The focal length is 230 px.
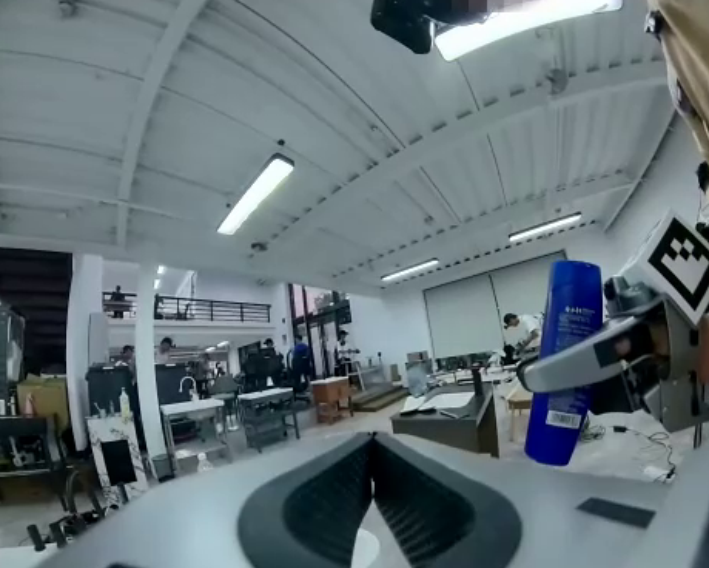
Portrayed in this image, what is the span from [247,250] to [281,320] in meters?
2.877

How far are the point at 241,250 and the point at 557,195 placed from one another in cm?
465.8

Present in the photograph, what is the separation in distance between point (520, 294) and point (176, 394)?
6326 millimetres

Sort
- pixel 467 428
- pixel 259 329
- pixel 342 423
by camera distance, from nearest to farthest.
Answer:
pixel 467 428, pixel 342 423, pixel 259 329

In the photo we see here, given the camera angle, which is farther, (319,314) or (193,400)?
(319,314)

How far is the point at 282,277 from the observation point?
411.7 centimetres

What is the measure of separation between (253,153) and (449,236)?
9.898 feet

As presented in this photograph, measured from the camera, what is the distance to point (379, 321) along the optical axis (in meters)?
5.798

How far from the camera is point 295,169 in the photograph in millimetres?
2140

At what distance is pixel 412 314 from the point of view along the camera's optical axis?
5388 mm

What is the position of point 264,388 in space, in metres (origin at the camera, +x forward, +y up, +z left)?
(3.745, -1.808, 1.627)

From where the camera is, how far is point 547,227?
2.930m

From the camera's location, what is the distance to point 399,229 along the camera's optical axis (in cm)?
352.9

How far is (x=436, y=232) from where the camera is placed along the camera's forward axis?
3.763 m

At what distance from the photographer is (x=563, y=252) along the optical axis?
12.870ft

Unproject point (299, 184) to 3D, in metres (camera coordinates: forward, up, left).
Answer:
(2.354, 1.032, 0.561)

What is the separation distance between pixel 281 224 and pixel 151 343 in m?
2.174

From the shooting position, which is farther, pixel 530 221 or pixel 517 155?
pixel 530 221

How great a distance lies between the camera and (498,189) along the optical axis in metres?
2.761

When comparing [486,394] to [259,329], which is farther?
[259,329]

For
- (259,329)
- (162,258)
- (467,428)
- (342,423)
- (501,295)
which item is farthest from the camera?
(259,329)

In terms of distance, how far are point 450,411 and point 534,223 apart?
163.44 inches

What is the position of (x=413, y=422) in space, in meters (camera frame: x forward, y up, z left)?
(1.085, -0.731, -0.317)
